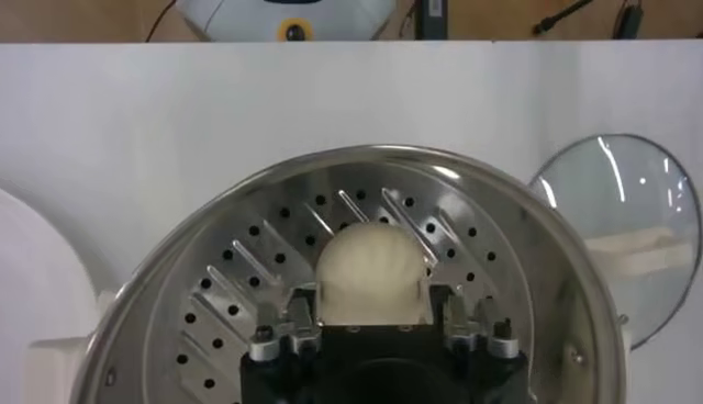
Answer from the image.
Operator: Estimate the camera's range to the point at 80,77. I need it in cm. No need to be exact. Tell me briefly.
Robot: The point at 80,77 is at a depth of 34 centimetres.
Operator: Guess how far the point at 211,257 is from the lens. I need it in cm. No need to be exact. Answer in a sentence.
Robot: The z-distance from the camera to the point at 211,257 is 23 centimetres.
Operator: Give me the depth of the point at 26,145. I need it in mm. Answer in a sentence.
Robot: The estimated depth of the point at 26,145 from the camera is 332 millimetres.
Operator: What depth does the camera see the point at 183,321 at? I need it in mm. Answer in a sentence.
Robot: From where the picture was taken, the point at 183,321 is about 228 millimetres away.
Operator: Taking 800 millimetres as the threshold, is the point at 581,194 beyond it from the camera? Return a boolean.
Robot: false
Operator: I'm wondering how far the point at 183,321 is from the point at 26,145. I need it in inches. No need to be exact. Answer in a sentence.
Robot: A straight line from the point at 26,145 to the point at 183,321 would be 10 inches long.
